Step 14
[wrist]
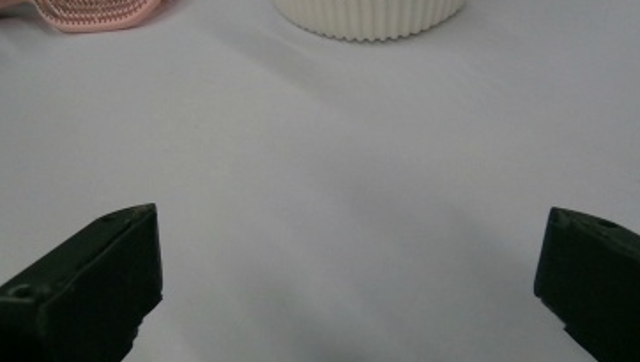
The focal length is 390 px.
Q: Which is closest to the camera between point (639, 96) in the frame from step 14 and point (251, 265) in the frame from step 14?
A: Point (251, 265) in the frame from step 14.
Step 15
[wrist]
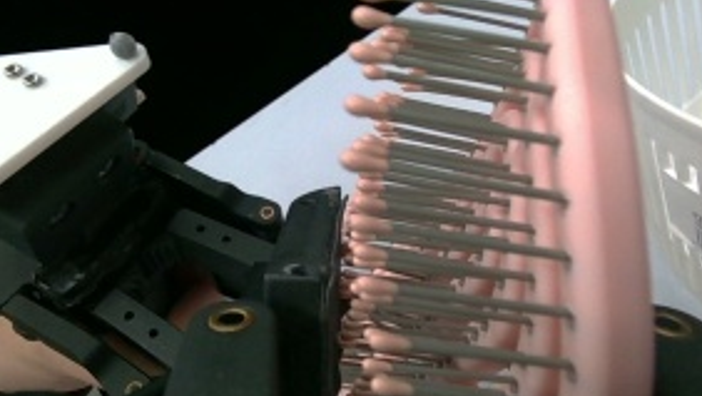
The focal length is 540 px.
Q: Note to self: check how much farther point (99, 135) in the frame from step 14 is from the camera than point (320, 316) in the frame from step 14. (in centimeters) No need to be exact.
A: 8 centimeters.
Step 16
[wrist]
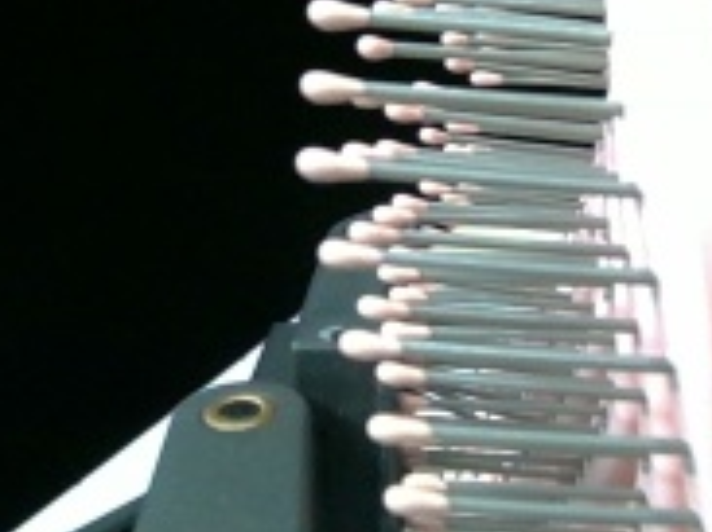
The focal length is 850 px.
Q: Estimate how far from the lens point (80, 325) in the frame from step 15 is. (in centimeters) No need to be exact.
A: 17 centimeters.
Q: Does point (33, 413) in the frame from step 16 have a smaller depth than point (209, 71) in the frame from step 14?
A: No.
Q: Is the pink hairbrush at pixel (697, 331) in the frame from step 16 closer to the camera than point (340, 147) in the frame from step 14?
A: Yes.
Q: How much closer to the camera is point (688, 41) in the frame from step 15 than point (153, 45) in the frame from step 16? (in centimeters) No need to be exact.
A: 83 centimeters.
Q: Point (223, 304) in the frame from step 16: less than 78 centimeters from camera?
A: No.
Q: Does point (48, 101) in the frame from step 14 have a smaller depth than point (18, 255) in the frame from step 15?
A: No.
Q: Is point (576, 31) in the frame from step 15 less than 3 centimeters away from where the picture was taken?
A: No.
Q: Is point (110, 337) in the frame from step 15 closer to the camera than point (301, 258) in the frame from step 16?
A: Yes.
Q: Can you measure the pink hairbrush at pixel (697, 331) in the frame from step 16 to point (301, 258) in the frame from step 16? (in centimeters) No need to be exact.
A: 116 centimeters.
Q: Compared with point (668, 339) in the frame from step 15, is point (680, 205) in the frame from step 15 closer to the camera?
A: No.
